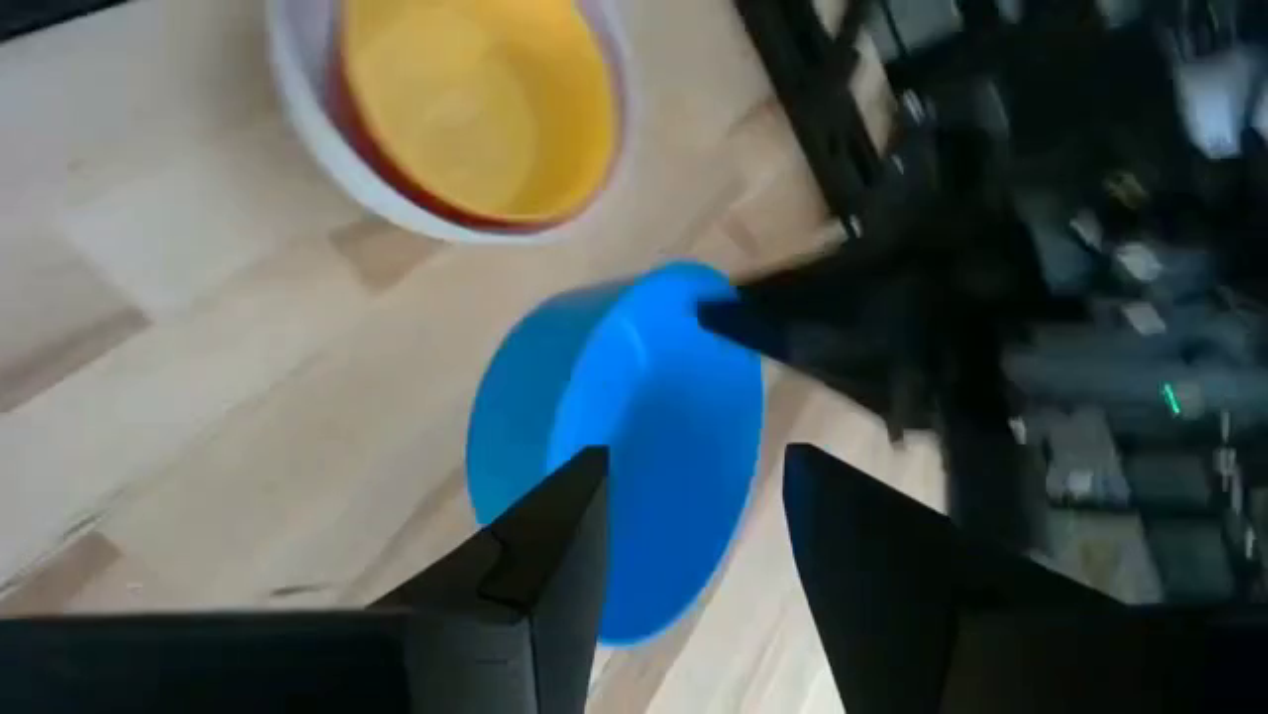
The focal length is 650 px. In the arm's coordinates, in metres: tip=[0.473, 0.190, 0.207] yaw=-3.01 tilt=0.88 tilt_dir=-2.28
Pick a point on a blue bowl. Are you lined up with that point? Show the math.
Blue bowl: at (609, 375)
Spot straight below the gripper: (329, 472)
Offset right in the image ~ 0.062 m
Offset up in the image ~ 0.034 m
Image right, in the arm's axes = (cos(yaw), sin(yaw)) = (cos(-3.01), sin(-3.01)) = (-0.991, -0.131)
Image up, in the arm's axes = (-sin(yaw), cos(yaw)) = (0.131, -0.991)
Move = offset right * image right + offset up * image up = 0.062 * (-0.991, -0.131) + 0.034 * (0.131, -0.991) = (-0.057, -0.042) m
Target = tip + move = (0.473, 0.190) + (-0.057, -0.042) = (0.416, 0.148) m
Distance to move = sqrt((-0.057)**2 + (-0.042)**2) = 0.071 m
Lined up (within 0.02 m)? 0.071 >= 0.02, so no
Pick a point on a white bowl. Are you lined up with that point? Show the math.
White bowl: at (327, 147)
Spot straight below the gripper: (329, 472)
Offset right in the image ~ -0.024 m
Offset up in the image ~ 0.117 m
Image right, in the arm's axes = (cos(yaw), sin(yaw)) = (cos(-3.01), sin(-3.01)) = (-0.991, -0.131)
Image up, in the arm's axes = (-sin(yaw), cos(yaw)) = (0.131, -0.991)
Move = offset right * image right + offset up * image up = -0.024 * (-0.991, -0.131) + 0.117 * (0.131, -0.991) = (0.039, -0.113) m
Target = tip + move = (0.473, 0.190) + (0.039, -0.113) = (0.512, 0.077) m
Distance to move = sqrt(0.039**2 + (-0.113)**2) = 0.120 m
Lined up (within 0.02 m)? 0.120 >= 0.02, so no
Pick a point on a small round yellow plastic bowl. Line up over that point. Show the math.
Small round yellow plastic bowl: at (478, 78)
Spot straight below the gripper: (329, 472)
Offset right in the image ~ 0.042 m
Offset up in the image ~ 0.183 m
Image right, in the arm's axes = (cos(yaw), sin(yaw)) = (cos(-3.01), sin(-3.01)) = (-0.991, -0.131)
Image up, in the arm's axes = (-sin(yaw), cos(yaw)) = (0.131, -0.991)
Move = offset right * image right + offset up * image up = 0.042 * (-0.991, -0.131) + 0.183 * (0.131, -0.991) = (-0.018, -0.187) m
Target = tip + move = (0.473, 0.190) + (-0.018, -0.187) = (0.455, 0.003) m
Distance to move = sqrt((-0.018)**2 + (-0.187)**2) = 0.188 m
Lined up already (within 0.02 m)? 0.188 >= 0.02, so no
